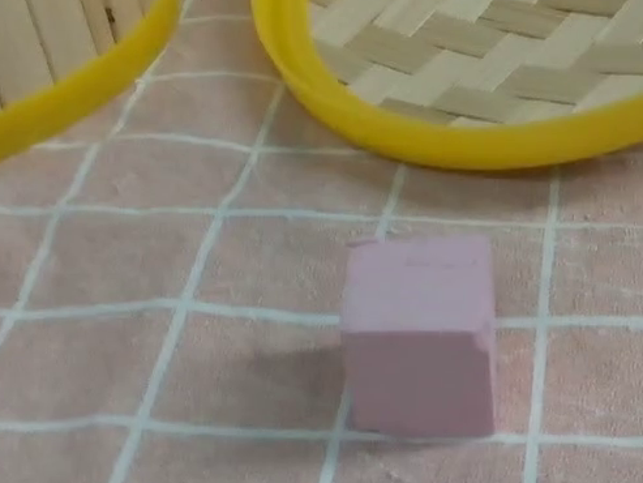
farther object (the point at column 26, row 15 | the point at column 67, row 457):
The point at column 26, row 15
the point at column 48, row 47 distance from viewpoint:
40.2 cm
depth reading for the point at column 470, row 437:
28.3 cm
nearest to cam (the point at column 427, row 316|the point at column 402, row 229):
The point at column 427, row 316
